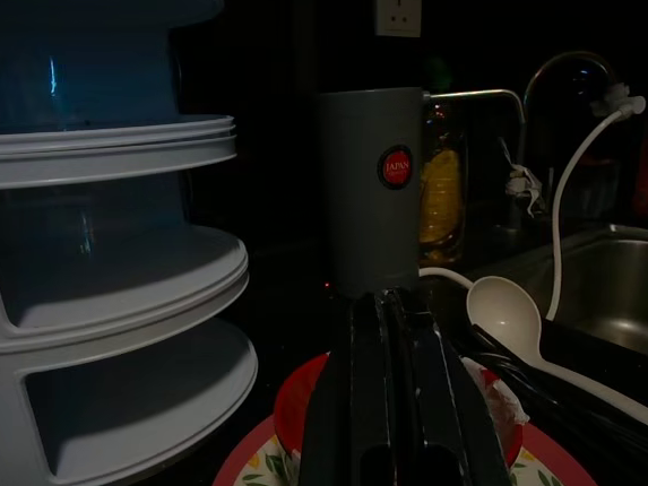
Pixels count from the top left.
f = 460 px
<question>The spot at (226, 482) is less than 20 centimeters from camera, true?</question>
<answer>no</answer>
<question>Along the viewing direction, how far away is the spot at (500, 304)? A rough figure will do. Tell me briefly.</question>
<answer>The spot at (500, 304) sits 43 centimeters from the camera.</answer>
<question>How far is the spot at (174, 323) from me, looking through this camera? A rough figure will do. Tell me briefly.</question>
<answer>The spot at (174, 323) lies at roughly 28 centimeters from the camera.</answer>
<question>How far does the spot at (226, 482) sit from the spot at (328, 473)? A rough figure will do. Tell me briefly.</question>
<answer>The spot at (328, 473) and the spot at (226, 482) sit about 23 centimeters from each other.</answer>
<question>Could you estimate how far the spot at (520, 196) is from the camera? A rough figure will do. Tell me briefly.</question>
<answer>Seen from the camera, the spot at (520, 196) lies at a depth of 74 centimeters.</answer>
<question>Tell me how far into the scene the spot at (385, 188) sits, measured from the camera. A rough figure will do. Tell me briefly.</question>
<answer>The z-distance from the camera to the spot at (385, 188) is 49 centimeters.</answer>
